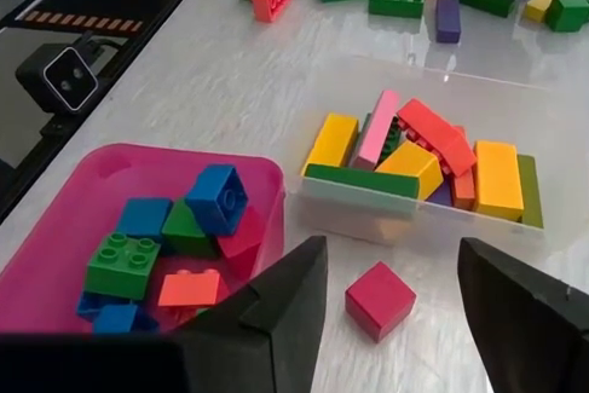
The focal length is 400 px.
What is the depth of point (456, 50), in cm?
42.9
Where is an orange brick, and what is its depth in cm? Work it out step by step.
Location: (190, 289)
Edges: (192, 273), (192, 306)
Apparent span = 306 − 273 = 33 px
Real span ≈ 1.9 cm
Distance from the camera = focal length × real span / apparent span = 400 × 1.9 / 33 = 23.0 cm
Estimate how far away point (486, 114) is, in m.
0.320
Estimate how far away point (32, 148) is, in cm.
33.3
